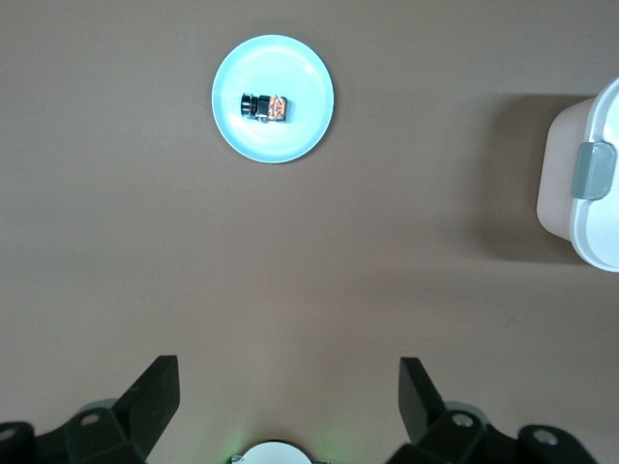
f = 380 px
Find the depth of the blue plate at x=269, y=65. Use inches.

The blue plate at x=269, y=65 sits about 22.3 in away.

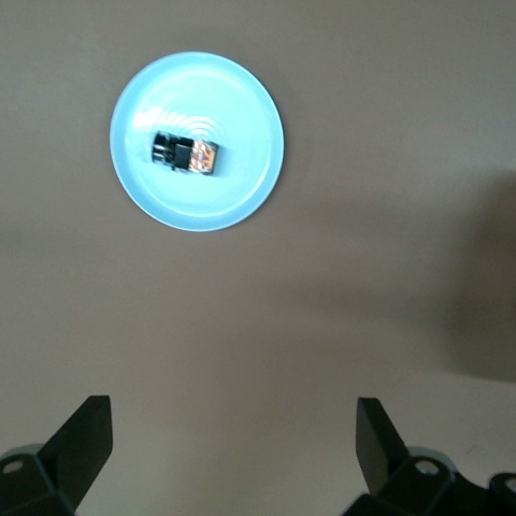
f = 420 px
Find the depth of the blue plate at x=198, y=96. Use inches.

The blue plate at x=198, y=96 sits about 17.5 in away.

